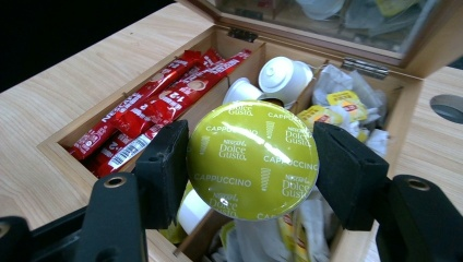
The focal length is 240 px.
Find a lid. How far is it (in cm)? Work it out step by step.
Location: (252, 155)
Opposite edges: (188, 160), (318, 160)
Size in the image = 318 − 188 = 130 px
Physical size ≈ 4.6 cm
Depth = focal length × physical size ÷ size in the image = 240 × 4.6 ÷ 130 = 8.5 cm
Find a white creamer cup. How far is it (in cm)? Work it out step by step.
Location: (285, 74)
Opposite edges: (278, 98), (291, 61)
Size in the image = √((291 − 278)² + (98 − 61)²) = 39 px
Physical size ≈ 3.6 cm
Depth = focal length × physical size ÷ size in the image = 240 × 3.6 ÷ 39 = 22.2 cm
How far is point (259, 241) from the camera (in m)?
0.124
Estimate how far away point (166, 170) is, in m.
0.069
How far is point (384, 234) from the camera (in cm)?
6.6
